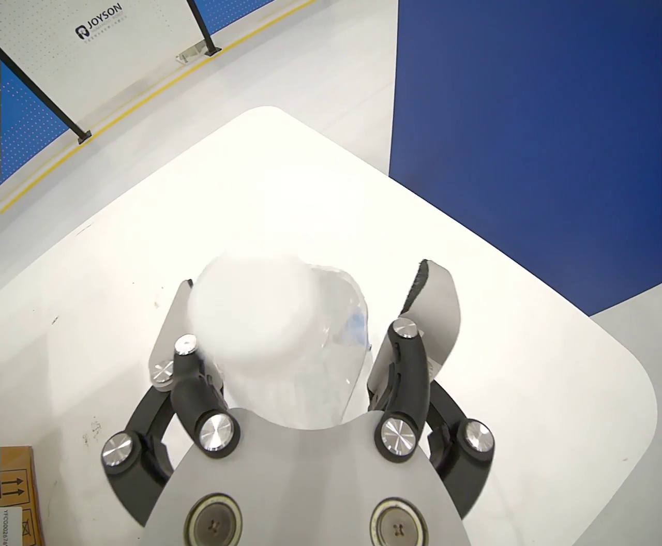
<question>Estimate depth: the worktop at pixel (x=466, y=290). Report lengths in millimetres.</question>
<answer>216</answer>
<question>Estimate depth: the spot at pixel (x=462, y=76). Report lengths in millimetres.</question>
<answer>415</answer>
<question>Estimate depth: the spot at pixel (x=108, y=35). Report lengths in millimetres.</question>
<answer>1744</answer>
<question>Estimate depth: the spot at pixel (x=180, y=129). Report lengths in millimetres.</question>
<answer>1728</answer>
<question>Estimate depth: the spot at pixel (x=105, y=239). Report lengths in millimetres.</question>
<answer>348</answer>
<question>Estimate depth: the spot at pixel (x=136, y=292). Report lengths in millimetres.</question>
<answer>294</answer>
